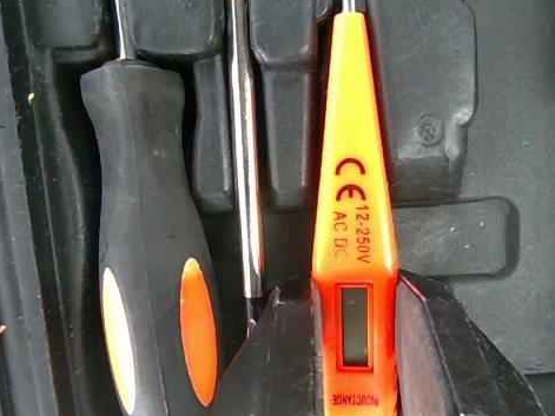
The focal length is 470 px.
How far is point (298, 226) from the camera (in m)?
0.10
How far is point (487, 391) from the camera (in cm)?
6.3
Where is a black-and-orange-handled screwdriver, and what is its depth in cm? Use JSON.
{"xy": [158, 294], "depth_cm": 8.8}
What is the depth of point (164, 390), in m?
0.09
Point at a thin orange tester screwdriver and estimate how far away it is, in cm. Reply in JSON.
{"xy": [355, 256], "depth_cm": 9.1}
